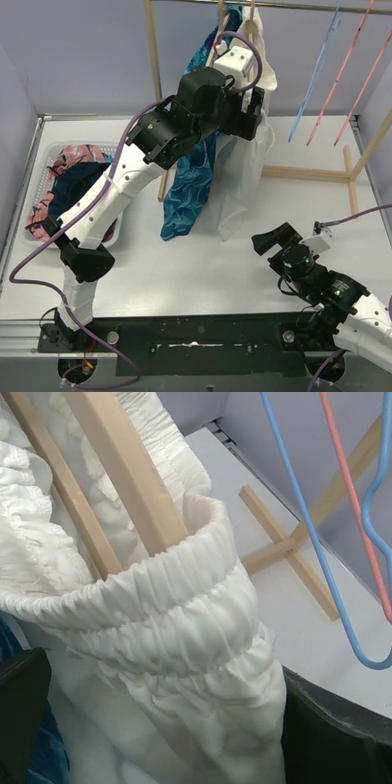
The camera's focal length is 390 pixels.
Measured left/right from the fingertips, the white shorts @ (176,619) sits 9 mm to the right.
